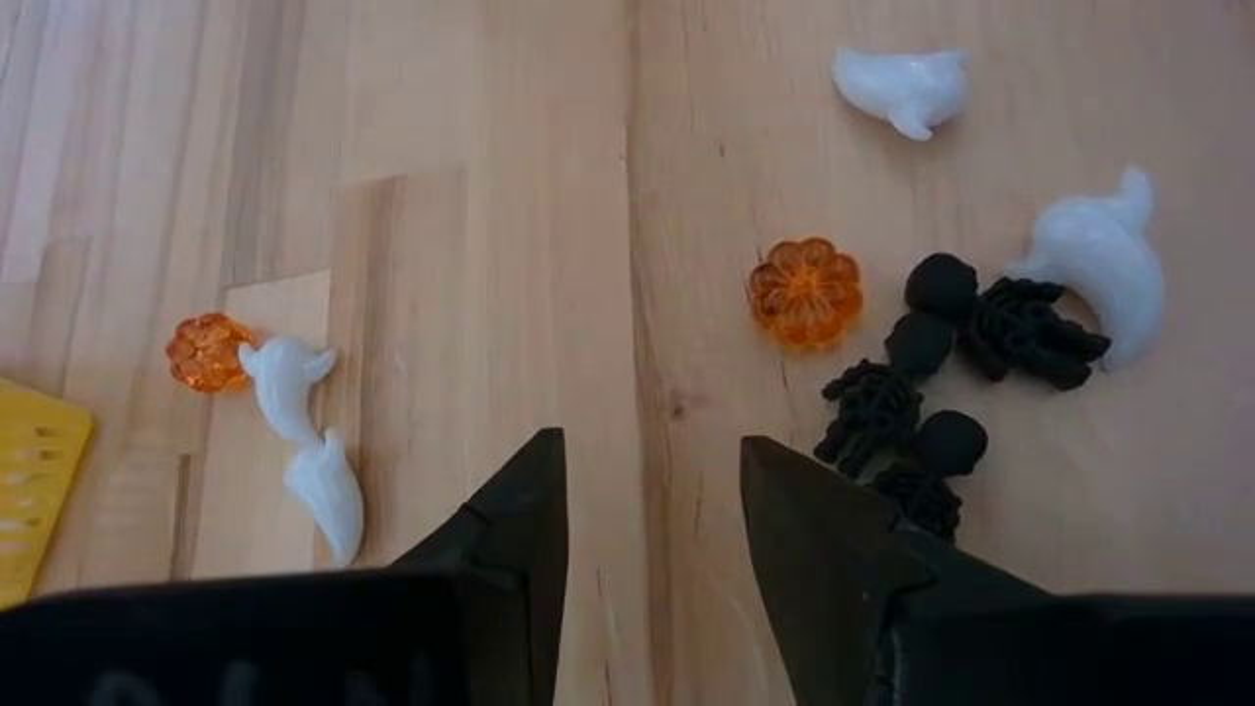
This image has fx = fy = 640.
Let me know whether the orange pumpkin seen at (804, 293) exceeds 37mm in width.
nope
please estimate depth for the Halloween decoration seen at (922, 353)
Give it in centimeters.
11.9cm
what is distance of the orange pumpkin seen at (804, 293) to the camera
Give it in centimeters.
13.0cm
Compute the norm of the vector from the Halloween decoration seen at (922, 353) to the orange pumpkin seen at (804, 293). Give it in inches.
1.0in
